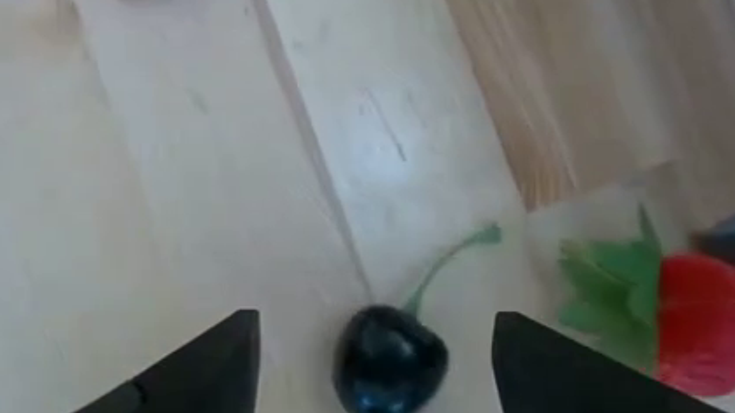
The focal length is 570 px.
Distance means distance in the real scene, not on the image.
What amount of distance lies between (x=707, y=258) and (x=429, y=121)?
0.072 m

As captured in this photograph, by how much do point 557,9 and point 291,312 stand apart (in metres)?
0.104

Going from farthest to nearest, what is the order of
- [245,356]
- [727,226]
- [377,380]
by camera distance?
[727,226] → [377,380] → [245,356]

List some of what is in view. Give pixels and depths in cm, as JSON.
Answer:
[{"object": "strawberry", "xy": [702, 322], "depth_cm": 12.9}, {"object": "dark cherry", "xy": [380, 364], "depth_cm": 12.2}]

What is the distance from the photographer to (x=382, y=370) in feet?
0.401

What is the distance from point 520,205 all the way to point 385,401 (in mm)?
59

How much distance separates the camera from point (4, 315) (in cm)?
11.8

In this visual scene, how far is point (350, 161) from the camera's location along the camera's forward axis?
13.8cm

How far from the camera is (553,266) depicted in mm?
144

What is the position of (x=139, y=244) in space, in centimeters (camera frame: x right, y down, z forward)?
(-5.2, 0.9, 12.6)

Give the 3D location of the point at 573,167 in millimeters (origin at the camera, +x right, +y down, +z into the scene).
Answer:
(52, -10, 149)

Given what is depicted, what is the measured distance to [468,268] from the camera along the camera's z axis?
14.0 cm

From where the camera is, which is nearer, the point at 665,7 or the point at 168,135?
the point at 168,135

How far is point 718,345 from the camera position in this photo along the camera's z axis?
0.422 feet

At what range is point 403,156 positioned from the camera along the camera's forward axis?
0.141 meters

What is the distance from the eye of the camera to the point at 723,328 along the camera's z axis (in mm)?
128

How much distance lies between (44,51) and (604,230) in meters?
0.143

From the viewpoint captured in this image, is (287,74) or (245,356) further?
(287,74)
